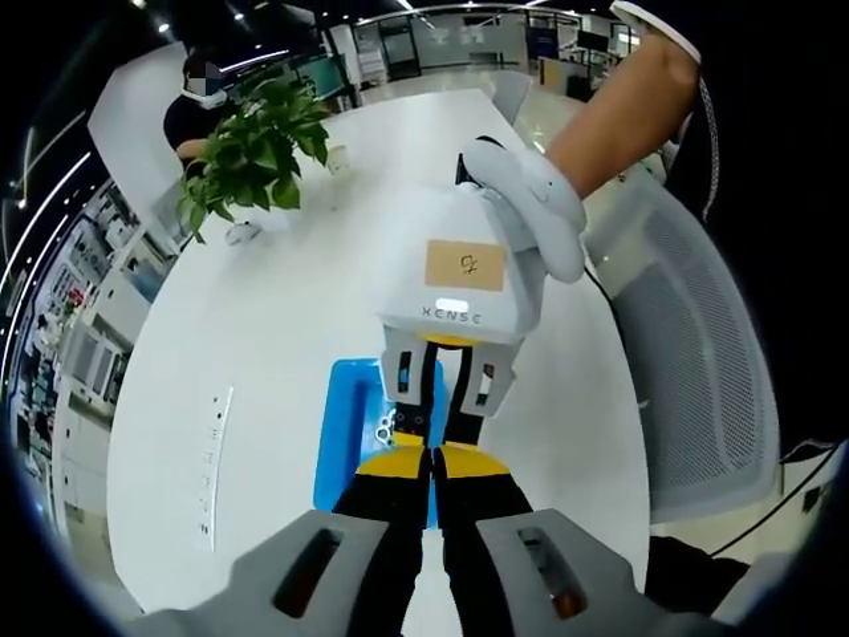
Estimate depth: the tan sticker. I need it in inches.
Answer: 3.4 in
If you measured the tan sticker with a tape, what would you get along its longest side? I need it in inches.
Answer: 1.0 in
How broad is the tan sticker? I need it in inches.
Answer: 0.6 in
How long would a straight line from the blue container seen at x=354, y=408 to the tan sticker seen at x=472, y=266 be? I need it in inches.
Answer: 10.8 in
